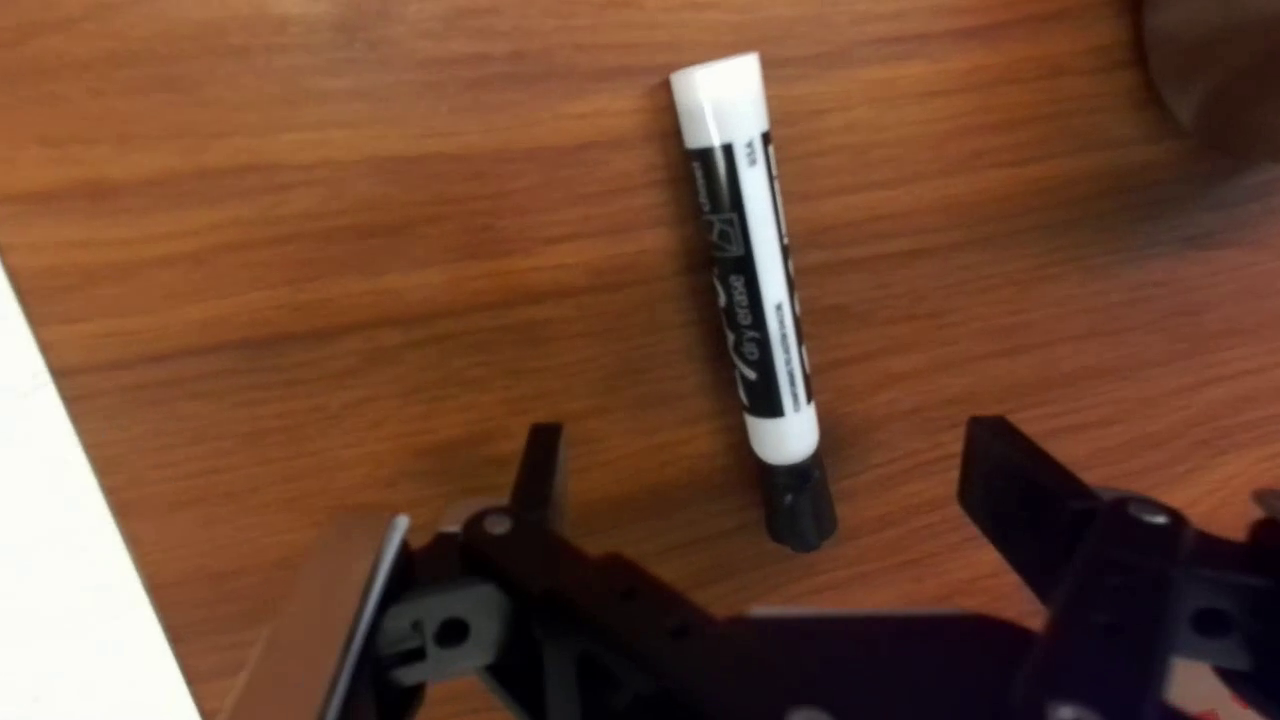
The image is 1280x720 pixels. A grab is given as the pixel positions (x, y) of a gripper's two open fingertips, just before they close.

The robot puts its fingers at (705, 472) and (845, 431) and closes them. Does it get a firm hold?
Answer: Yes

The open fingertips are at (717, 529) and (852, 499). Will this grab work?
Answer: No

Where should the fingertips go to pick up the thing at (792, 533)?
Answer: [[668, 348], [824, 300]]

